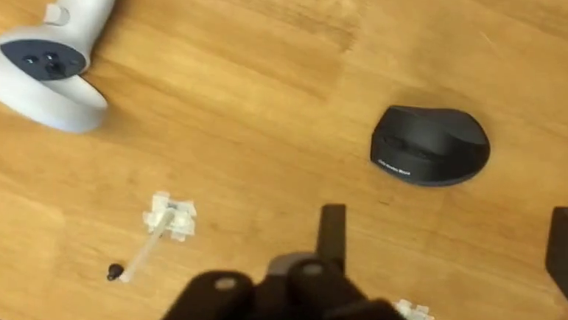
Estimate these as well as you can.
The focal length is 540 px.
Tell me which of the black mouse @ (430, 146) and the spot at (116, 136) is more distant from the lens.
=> spot at (116, 136)
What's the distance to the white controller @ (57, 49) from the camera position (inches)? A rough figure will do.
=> 18
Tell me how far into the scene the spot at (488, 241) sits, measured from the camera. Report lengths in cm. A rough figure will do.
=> 50
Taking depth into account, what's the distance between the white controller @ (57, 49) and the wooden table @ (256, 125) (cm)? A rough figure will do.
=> 17
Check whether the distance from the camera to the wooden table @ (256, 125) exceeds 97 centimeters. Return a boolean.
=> False
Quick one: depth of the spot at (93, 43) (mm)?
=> 459
